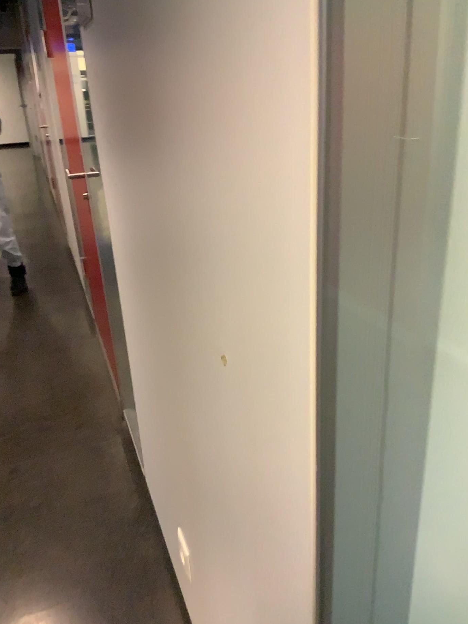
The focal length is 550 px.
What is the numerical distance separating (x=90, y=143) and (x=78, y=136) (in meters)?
0.05

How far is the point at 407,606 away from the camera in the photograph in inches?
19.6

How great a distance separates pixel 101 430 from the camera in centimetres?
236

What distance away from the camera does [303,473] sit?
46cm

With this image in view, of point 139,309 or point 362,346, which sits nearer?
point 362,346

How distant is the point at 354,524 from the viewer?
439mm

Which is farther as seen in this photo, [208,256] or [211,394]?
[211,394]

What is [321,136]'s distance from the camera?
344 millimetres

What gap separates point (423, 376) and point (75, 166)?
184cm

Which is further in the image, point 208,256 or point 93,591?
point 93,591

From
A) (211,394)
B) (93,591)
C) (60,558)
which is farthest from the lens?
(60,558)

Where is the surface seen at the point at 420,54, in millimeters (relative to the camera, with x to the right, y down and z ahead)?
(119, -163, 345)

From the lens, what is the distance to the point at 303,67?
34 centimetres

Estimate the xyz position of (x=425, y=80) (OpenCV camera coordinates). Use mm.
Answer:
(124, -149, 350)

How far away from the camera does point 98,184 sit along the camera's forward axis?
83.7 inches

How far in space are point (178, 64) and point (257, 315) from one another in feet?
1.01

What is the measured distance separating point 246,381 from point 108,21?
0.80 meters

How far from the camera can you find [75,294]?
3.90 metres

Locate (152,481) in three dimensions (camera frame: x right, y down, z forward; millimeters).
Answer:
(-239, 496, 1610)

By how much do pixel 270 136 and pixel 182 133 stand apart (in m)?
0.26

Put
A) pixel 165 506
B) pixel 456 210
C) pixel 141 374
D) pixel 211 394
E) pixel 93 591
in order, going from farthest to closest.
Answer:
1. pixel 93 591
2. pixel 165 506
3. pixel 141 374
4. pixel 211 394
5. pixel 456 210

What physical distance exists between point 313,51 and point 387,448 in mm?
289

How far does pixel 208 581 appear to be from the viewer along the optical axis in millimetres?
1044
